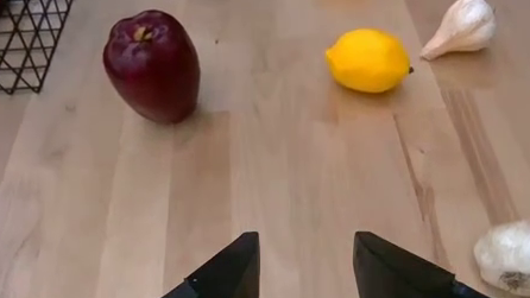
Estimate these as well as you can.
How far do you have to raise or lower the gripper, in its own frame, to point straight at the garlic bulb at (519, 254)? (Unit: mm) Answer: 56 millimetres down
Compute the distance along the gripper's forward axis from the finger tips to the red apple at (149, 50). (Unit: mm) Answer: 194 millimetres
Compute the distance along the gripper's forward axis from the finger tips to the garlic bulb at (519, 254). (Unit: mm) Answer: 100 millimetres
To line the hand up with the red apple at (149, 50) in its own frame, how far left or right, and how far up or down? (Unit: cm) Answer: 9.9 centimetres left and 5.5 centimetres up
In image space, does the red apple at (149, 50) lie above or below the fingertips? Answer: above
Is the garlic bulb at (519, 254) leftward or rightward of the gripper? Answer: right
